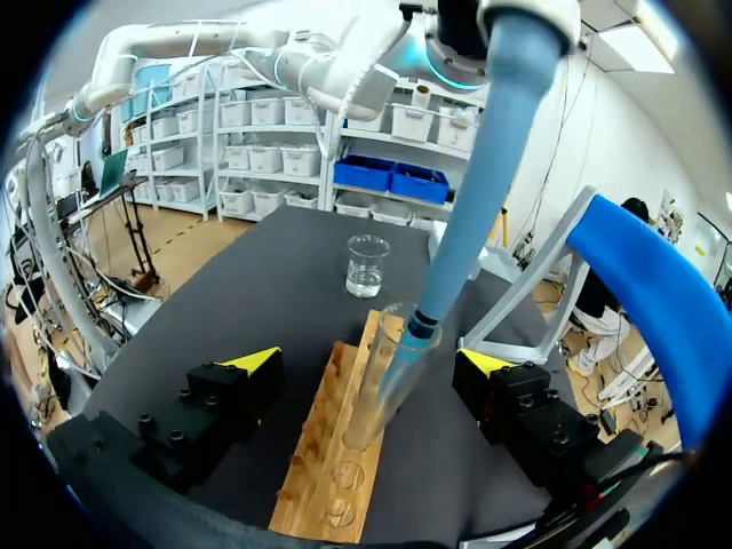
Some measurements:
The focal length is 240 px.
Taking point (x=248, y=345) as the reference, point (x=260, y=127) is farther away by 1.31 m.
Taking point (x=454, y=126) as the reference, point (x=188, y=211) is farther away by 0.89 m.
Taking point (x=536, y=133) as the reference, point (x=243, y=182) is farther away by 0.56 m.
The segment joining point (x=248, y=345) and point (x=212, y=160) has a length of 2.78 m.
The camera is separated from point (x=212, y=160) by 2.11 m.
